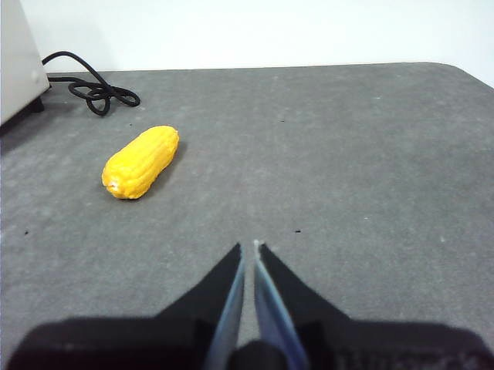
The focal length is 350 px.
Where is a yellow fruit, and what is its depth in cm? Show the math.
Location: (134, 167)
Edges: (127, 146), (157, 175)
Apparent span = √((157 − 127)² + (175 − 146)²) = 42 px
Physical span ≈ 4.4 cm
Depth = focal length × physical span / apparent span = 350 × 4.4 / 42 = 36.7 cm
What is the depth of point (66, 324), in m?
0.055
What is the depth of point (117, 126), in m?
0.509
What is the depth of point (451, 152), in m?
0.423
